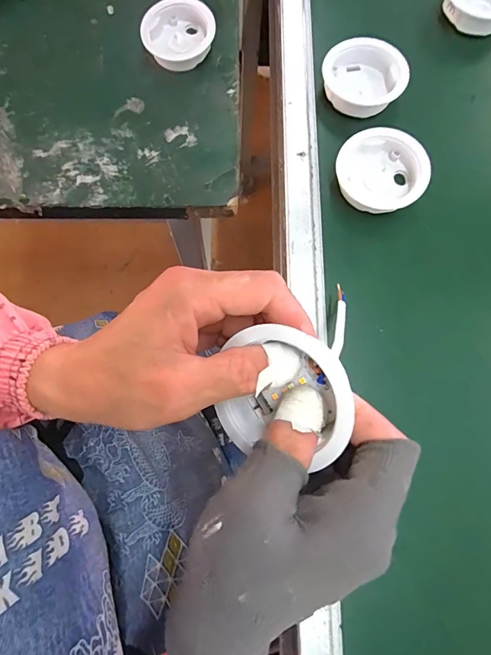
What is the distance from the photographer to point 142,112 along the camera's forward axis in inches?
14.87

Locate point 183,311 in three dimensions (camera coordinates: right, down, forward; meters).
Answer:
(-0.029, -0.008, 0.178)

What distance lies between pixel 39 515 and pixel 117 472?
0.106 meters

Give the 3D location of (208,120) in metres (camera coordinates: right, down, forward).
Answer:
(-0.038, -0.207, 0.378)

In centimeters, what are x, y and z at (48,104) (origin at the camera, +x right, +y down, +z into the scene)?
(-20.3, -23.0, 37.8)

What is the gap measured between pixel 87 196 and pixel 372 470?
333mm

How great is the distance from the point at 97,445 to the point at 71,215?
0.720ft

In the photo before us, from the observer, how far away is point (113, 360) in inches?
7.06

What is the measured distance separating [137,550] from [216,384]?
222 mm

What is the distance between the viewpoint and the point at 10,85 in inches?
14.87

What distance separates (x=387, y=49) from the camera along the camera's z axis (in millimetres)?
347

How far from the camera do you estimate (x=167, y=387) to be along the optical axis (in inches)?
6.81

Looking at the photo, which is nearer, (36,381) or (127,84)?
(36,381)

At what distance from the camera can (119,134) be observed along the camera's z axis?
1.220 ft

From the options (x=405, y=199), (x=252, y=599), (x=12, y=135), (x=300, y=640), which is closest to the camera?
(x=252, y=599)

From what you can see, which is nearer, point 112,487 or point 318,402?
point 318,402

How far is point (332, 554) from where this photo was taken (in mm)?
164

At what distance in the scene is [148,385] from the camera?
0.569 ft

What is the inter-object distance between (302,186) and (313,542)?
0.877 feet

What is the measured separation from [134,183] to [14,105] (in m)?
0.156

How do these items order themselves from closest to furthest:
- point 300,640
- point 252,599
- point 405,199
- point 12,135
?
point 252,599 → point 300,640 → point 405,199 → point 12,135

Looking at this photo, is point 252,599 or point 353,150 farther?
point 353,150

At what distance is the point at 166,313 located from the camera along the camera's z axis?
0.177 meters
